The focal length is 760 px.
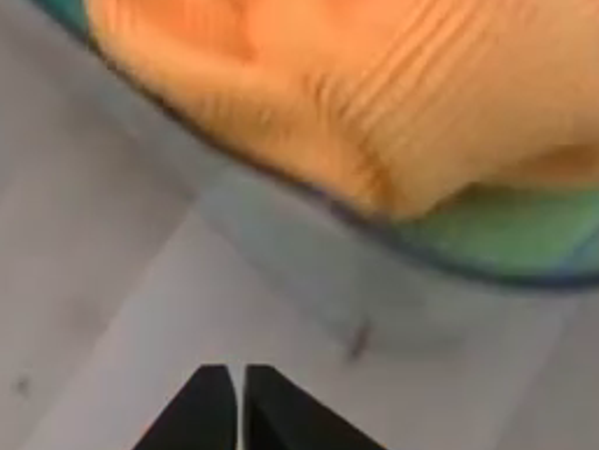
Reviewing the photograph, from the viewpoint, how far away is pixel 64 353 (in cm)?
18.3

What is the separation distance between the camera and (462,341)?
18.8 centimetres

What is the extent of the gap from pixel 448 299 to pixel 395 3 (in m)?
0.10

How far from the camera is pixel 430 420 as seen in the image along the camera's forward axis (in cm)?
18.1

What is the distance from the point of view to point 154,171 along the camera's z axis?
0.658ft

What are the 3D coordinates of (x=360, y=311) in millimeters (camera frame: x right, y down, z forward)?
(14, 21, 190)

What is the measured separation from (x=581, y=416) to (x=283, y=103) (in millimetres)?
114

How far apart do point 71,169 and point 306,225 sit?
2.57 inches

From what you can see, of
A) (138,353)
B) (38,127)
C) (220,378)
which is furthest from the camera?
(38,127)

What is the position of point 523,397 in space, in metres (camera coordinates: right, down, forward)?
(0.051, 0.040, 0.184)

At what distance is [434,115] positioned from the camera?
0.11m

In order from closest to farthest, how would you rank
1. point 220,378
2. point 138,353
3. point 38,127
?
point 220,378
point 138,353
point 38,127

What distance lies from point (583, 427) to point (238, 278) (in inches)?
3.40

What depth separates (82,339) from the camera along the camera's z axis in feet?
0.61

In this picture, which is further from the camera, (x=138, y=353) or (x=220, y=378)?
(x=138, y=353)

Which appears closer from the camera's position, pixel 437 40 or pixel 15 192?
pixel 437 40

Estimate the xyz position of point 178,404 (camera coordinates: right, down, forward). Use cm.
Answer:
(-1.5, 2.1, 8.8)

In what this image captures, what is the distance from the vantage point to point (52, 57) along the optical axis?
21.1 cm

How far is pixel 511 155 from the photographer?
0.12 metres

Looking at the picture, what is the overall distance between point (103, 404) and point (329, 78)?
0.11 meters

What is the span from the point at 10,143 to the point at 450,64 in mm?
137

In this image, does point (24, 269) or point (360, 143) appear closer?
point (360, 143)

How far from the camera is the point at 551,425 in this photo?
7.15 inches
